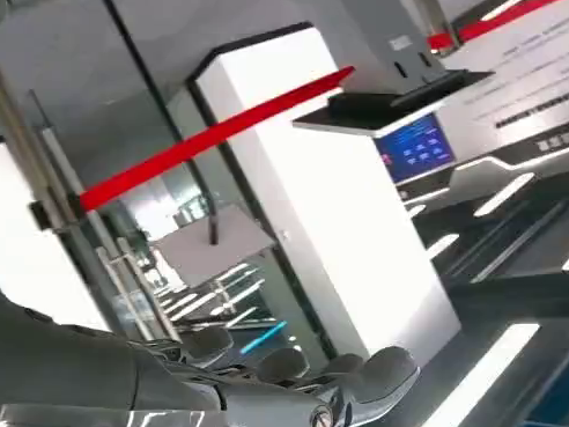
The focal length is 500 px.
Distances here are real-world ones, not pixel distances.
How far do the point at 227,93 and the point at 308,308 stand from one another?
5.641ft

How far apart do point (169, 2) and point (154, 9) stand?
8.1 cm

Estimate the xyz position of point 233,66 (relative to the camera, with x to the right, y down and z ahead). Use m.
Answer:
(-0.333, -0.950, 3.310)

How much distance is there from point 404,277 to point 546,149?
128.60 inches

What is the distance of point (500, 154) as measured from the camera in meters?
5.987

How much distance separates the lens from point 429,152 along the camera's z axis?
5980 millimetres

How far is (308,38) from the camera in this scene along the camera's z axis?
3634 millimetres

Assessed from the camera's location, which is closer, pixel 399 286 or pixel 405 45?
pixel 405 45

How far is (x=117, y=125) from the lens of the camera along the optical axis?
3603 millimetres

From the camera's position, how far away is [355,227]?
3.663m

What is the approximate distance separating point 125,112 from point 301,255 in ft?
5.168

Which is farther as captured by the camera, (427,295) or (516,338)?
(427,295)

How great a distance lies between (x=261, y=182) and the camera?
364.4cm

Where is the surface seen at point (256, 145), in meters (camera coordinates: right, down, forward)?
(-0.194, -0.465, 3.487)

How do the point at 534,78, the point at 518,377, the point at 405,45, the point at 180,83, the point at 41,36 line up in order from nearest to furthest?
the point at 405,45 < the point at 41,36 < the point at 518,377 < the point at 180,83 < the point at 534,78

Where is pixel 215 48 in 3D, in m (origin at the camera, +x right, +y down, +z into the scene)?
(-0.441, -1.058, 3.278)

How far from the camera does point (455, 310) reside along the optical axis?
161.32 inches

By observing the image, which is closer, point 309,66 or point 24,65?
point 24,65

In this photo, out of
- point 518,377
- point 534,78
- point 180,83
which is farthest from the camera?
point 534,78

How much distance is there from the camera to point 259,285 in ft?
13.844

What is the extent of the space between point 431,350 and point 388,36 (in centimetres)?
304.3

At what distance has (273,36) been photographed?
350.7cm

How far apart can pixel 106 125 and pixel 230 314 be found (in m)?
1.929
